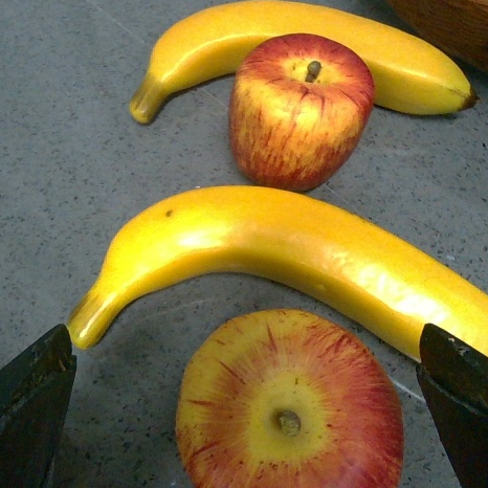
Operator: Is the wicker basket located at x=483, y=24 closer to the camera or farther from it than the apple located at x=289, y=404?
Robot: farther
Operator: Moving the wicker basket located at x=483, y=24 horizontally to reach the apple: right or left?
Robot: left
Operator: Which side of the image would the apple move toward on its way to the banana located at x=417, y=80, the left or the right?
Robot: right
